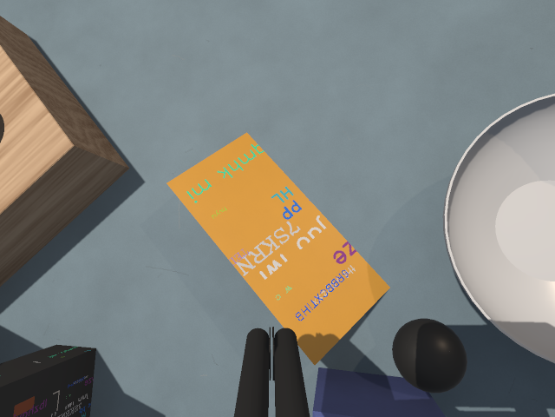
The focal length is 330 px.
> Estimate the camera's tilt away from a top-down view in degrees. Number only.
12
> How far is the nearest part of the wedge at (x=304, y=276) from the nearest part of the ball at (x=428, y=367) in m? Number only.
0.020
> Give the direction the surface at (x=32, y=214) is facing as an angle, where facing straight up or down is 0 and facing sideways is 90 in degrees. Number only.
90
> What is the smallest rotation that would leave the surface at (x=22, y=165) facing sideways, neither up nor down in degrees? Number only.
90
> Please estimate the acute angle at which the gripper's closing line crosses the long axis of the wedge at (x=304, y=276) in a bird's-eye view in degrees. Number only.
49
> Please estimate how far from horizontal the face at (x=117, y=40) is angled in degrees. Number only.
0
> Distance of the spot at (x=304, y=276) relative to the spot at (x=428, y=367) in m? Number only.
0.085
